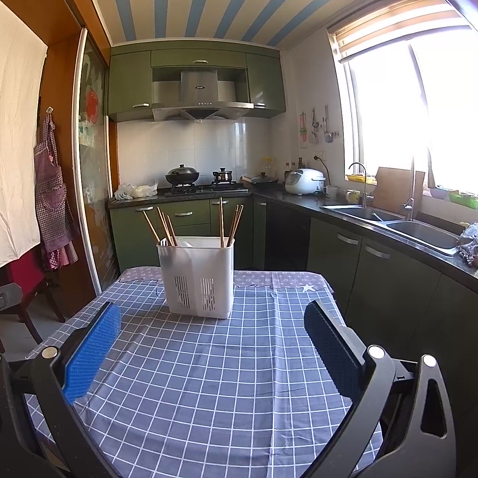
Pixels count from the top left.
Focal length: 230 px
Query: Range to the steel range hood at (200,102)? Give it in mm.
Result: 1786mm, roughly.
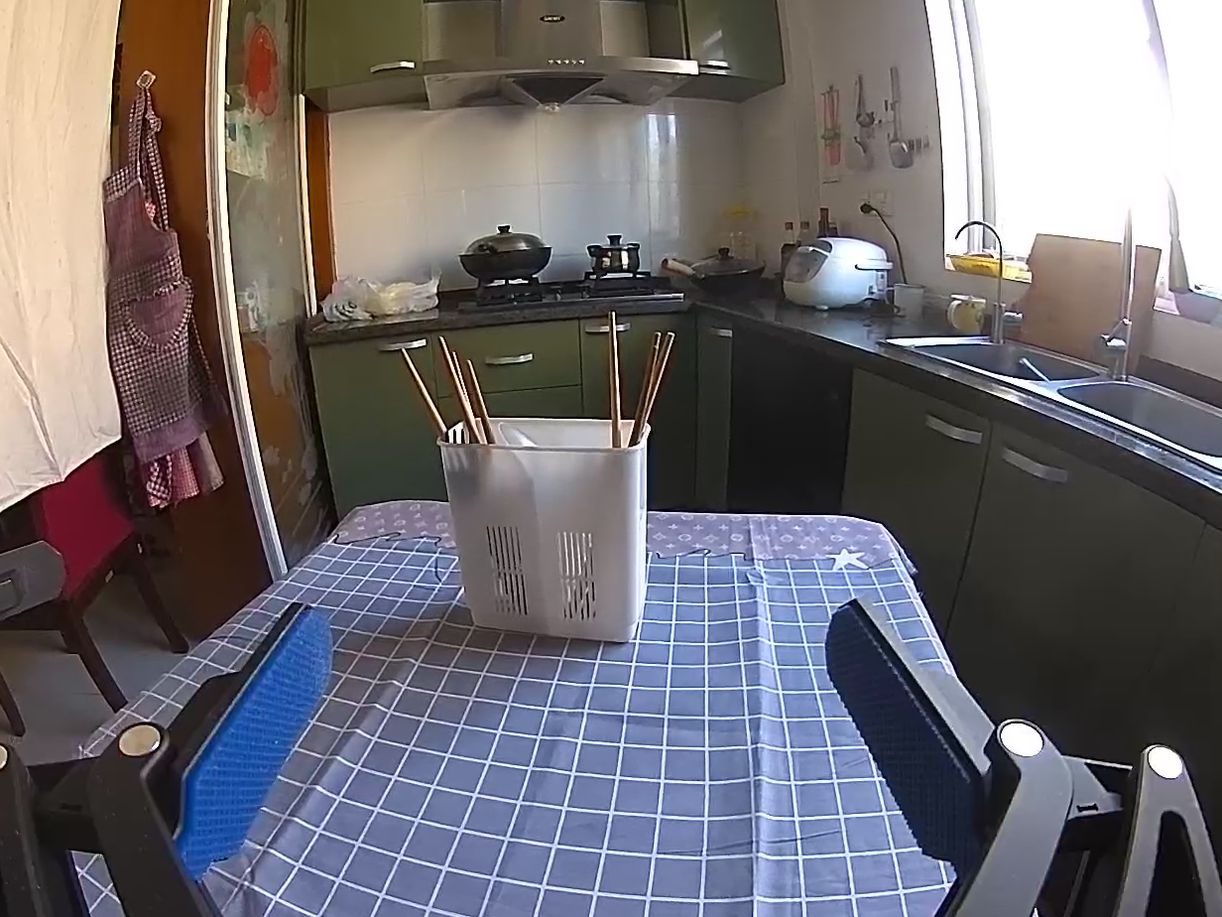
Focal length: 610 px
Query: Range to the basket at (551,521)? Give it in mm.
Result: 425mm, roughly.
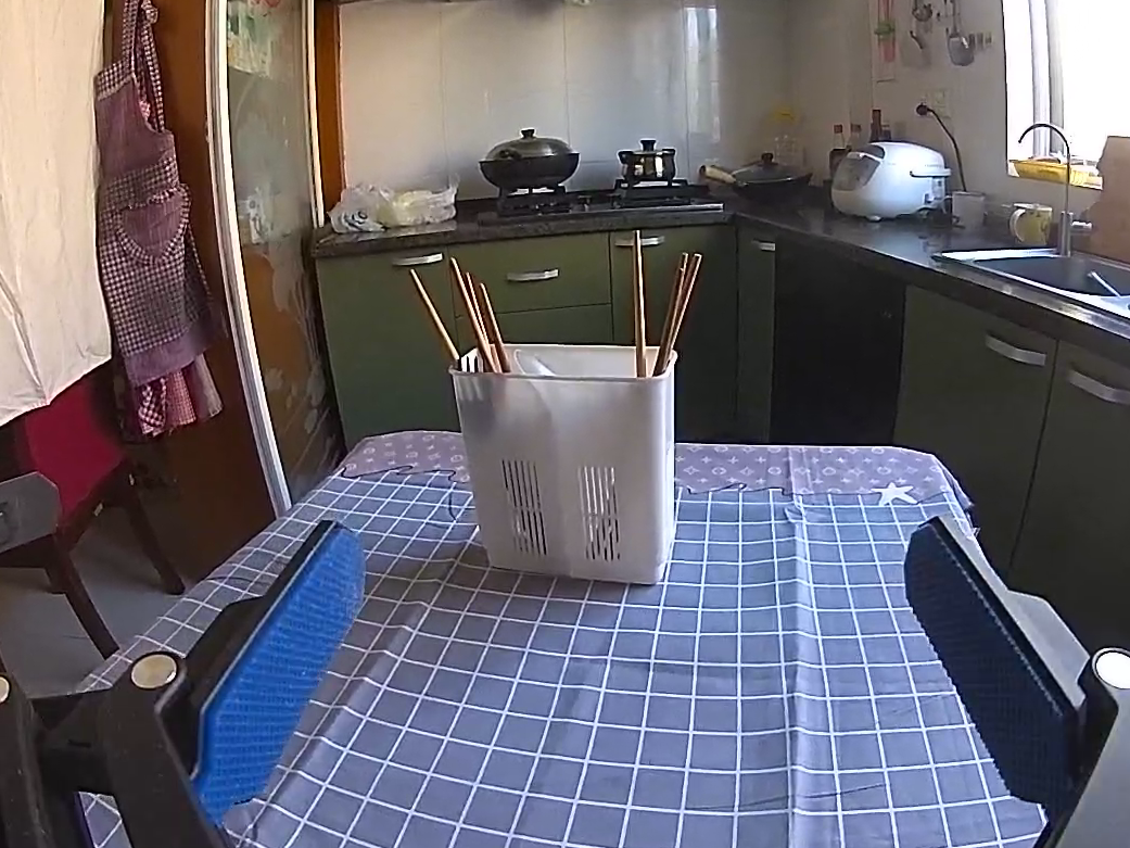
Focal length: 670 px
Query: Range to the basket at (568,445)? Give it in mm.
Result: 429mm, roughly.
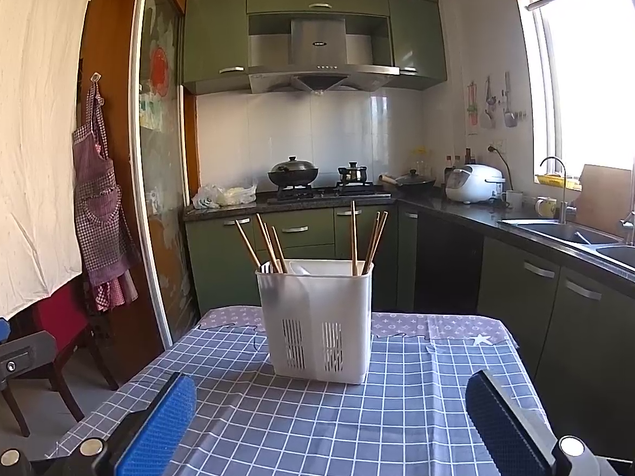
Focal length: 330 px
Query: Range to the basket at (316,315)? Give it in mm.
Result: 418mm, roughly.
